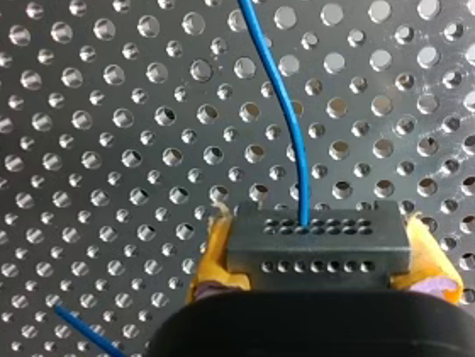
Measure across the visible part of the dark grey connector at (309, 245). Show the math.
True size ~ 4.1 cm
Edge pixels: (226, 247), (407, 244)
Apparent size = sqrt((407 - 226)**2 + (247 - 244)**2) = 181 px
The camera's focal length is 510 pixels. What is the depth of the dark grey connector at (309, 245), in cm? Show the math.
Distance from the camera = focal length * true size / apparent size = 510 * 4.1 / 181 = 11.6 cm
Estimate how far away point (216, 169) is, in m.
0.245
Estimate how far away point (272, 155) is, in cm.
24.0
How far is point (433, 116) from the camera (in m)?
0.228
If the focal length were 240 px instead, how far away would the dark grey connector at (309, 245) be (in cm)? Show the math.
Distance from the camera = focal length * true size / apparent size = 240 * 4.1 / 181 = 5.4 cm
